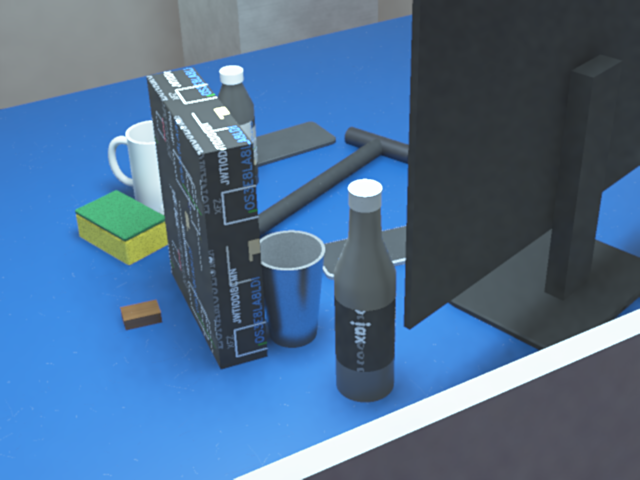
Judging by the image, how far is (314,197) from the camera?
131.4 centimetres

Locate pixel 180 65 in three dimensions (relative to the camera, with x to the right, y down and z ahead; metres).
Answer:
(-0.549, -0.687, 3.898)

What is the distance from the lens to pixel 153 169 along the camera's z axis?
50.00 inches

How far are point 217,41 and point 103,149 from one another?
110.4 cm

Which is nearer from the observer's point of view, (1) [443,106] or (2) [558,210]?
(1) [443,106]

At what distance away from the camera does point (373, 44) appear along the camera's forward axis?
70.43 inches

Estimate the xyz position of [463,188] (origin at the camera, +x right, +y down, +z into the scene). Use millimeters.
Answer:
(133, -48, 916)

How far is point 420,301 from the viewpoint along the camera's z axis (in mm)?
934

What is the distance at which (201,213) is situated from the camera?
950 millimetres

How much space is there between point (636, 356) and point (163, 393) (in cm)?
49.8

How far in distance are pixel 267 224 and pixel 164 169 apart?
207 millimetres

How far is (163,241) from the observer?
4.056 ft

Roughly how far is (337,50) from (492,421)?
120.6cm

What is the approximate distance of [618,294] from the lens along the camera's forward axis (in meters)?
1.119

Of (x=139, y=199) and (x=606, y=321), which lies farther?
(x=139, y=199)

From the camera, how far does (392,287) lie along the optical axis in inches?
36.76

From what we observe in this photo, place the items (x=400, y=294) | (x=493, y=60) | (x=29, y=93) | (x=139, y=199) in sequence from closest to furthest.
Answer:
(x=493, y=60), (x=400, y=294), (x=139, y=199), (x=29, y=93)

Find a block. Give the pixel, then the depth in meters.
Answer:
[141,314], 1.103 meters

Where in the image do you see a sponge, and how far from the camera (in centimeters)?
[122,227], 120.7 centimeters
